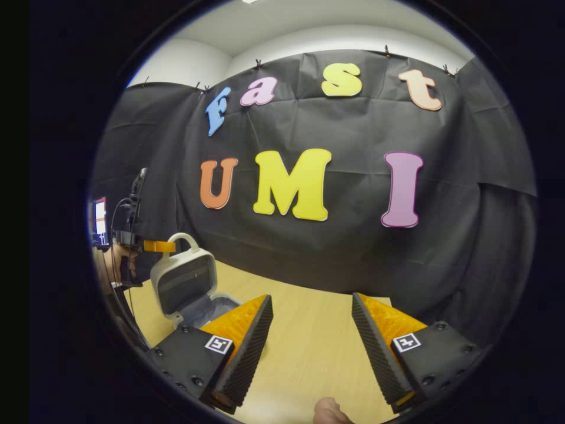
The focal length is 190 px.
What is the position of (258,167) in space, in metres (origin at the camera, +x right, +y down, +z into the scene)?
(-0.112, -0.234, 0.873)

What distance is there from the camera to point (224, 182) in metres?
0.975

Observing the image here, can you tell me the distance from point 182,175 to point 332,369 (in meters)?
1.379

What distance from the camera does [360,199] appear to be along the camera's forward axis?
668 mm

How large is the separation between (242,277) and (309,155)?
2.375 feet

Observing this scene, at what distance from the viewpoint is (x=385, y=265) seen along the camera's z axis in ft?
2.218

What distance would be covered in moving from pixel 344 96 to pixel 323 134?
0.238 metres

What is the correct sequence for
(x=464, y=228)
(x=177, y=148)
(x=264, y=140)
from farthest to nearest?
(x=177, y=148) → (x=264, y=140) → (x=464, y=228)

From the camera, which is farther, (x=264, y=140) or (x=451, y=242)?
(x=264, y=140)

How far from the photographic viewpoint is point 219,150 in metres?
1.017

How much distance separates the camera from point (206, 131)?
1.097m

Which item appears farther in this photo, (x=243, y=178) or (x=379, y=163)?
(x=243, y=178)

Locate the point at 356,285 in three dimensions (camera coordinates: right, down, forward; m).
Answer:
(0.315, 0.356, 0.730)

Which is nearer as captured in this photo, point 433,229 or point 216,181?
point 433,229

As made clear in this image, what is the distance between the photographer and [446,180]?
1.836 ft

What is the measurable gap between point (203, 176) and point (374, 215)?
0.923 meters

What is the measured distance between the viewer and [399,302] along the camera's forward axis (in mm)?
665

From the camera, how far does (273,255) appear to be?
0.866 meters

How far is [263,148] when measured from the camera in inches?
33.58

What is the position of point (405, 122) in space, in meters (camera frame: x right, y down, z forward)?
(0.466, -0.424, 0.584)

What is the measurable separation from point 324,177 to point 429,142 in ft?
1.535

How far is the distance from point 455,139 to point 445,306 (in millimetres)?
905

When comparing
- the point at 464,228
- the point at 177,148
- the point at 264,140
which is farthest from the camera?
the point at 177,148
